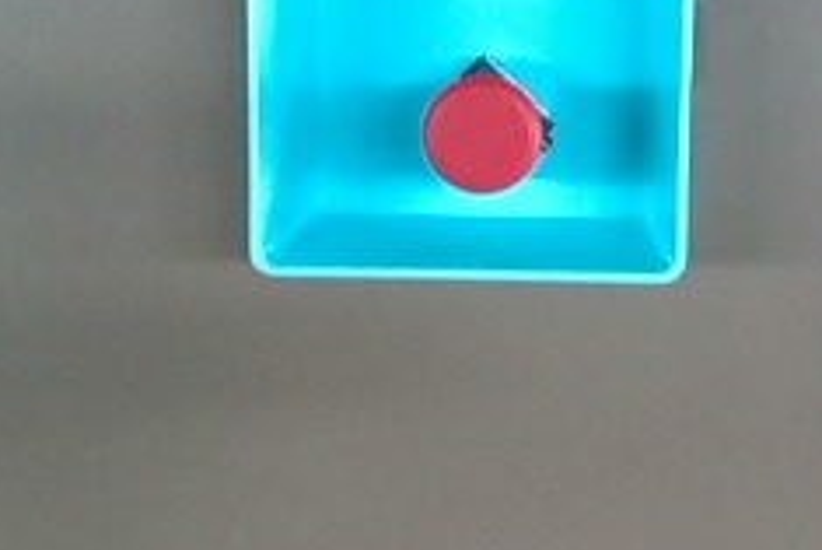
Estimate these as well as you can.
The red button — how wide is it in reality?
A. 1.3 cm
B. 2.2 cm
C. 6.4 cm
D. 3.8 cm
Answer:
D.
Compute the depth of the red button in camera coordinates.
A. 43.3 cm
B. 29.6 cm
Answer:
A.
